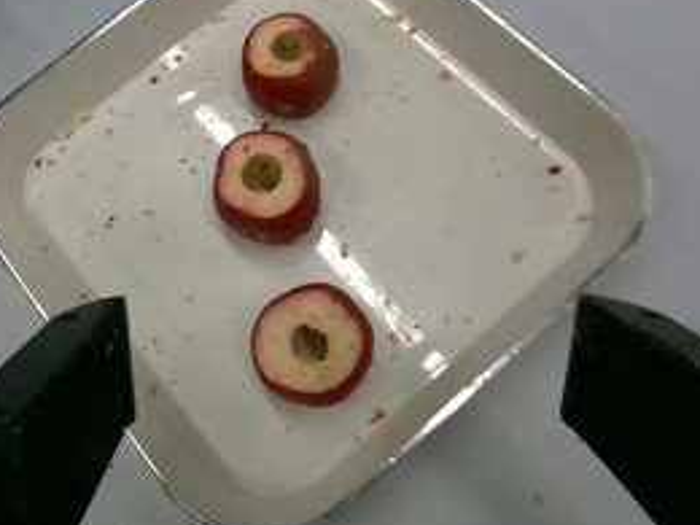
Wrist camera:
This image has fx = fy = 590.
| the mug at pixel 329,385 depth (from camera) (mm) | not found |
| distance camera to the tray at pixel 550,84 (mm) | 169 |
